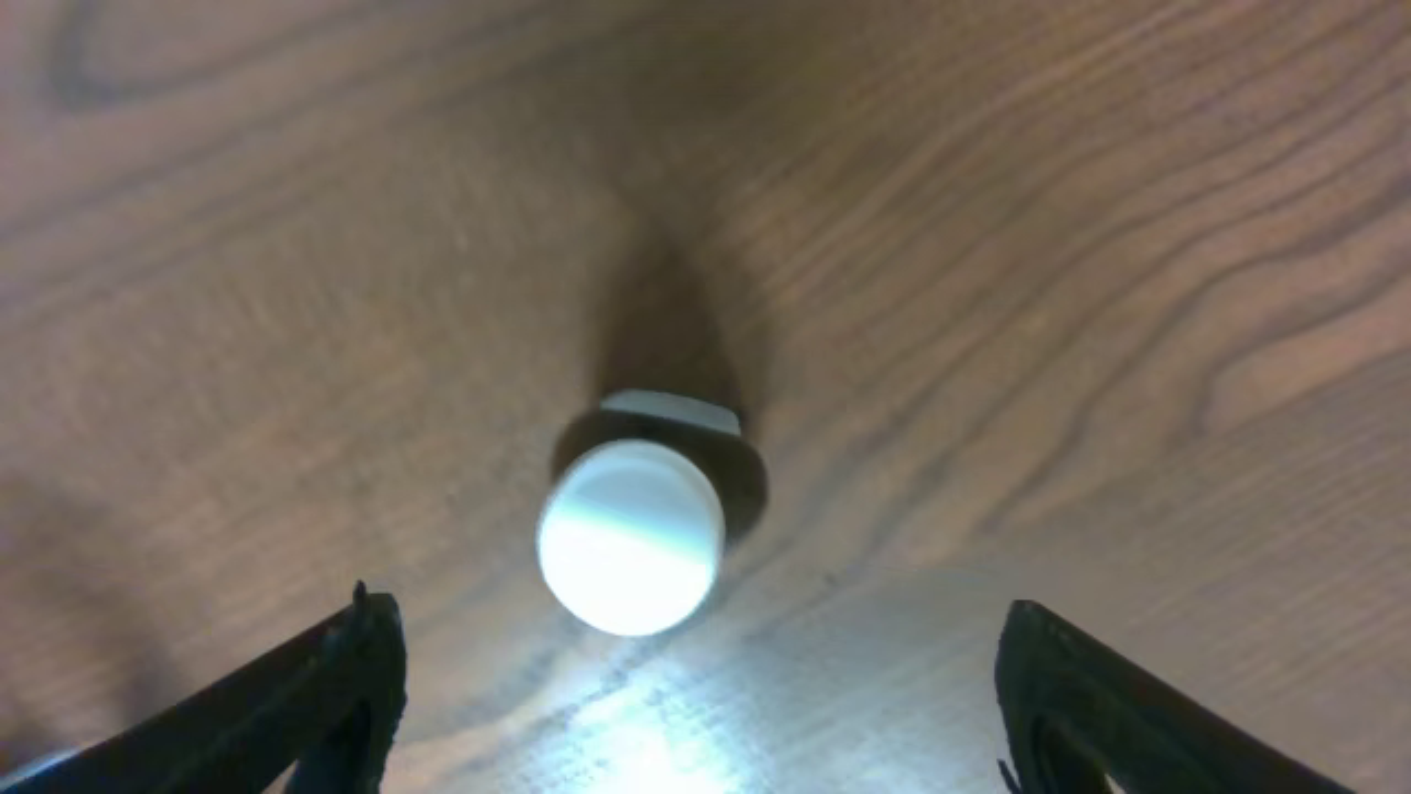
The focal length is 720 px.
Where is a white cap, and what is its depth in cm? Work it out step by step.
Position in the image: (633, 517)
Opposite edges: (589, 624), (675, 452)
Size in the image = √((675 − 589)² + (624 − 452)²) = 192 px
Real size ≈ 3.2 cm
Depth = focal length × real size ÷ size in the image = 720 × 3.2 ÷ 192 = 12.0 cm
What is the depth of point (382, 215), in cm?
23.1
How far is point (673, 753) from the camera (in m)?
0.237
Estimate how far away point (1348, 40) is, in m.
0.215
